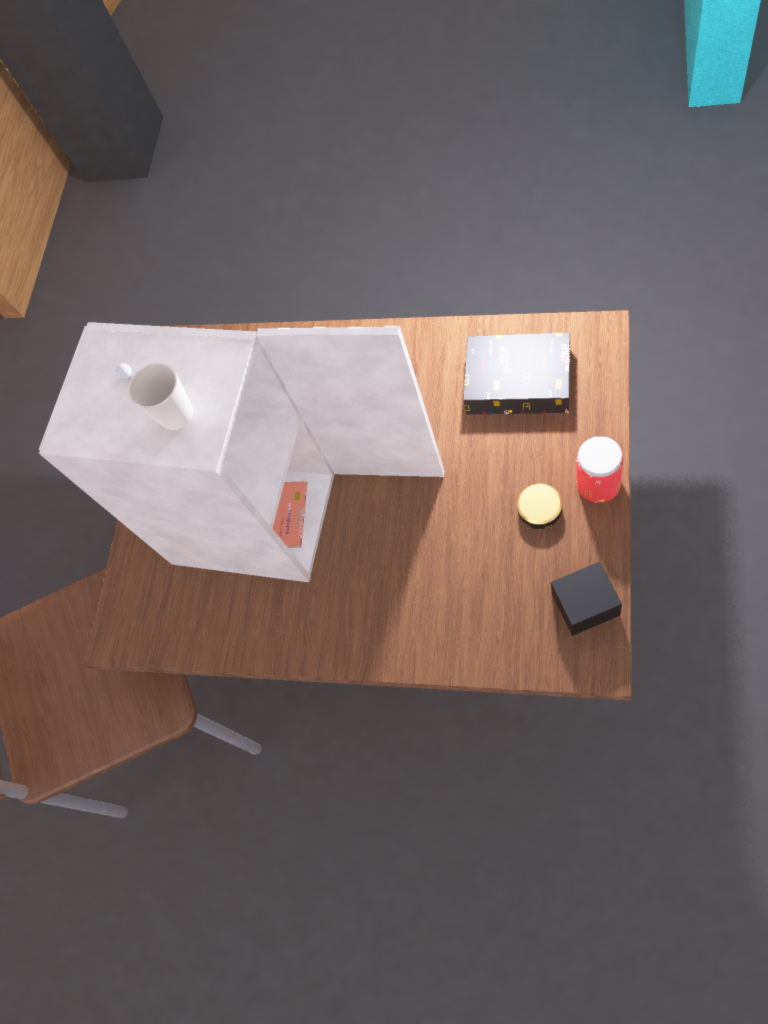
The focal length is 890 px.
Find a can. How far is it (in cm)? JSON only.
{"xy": [539, 506], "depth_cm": 170.3}
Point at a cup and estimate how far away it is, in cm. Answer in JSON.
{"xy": [156, 390], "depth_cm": 135.2}
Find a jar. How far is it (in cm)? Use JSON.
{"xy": [599, 469], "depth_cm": 161.0}
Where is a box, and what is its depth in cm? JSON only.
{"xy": [586, 598], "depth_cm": 157.8}
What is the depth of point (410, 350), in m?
1.95
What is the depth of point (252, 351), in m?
1.40
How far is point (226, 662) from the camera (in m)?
1.74
